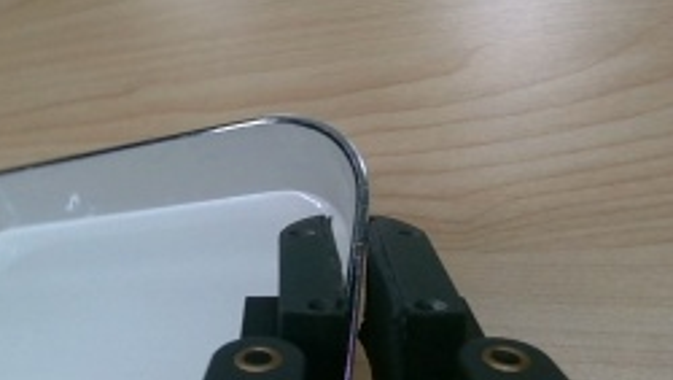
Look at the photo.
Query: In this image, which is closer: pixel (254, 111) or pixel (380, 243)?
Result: Looks like pixel (380, 243).
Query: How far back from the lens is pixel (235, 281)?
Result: 155 mm from the camera.
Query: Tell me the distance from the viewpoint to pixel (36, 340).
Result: Looks like 157 mm.
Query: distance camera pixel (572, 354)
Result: Pixel (572, 354) sits about 132 mm away.
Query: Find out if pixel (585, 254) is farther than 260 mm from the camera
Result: Nope.
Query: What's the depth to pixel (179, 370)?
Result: The depth is 134 mm.
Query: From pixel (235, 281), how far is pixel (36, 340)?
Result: Somewhere around 60 mm.
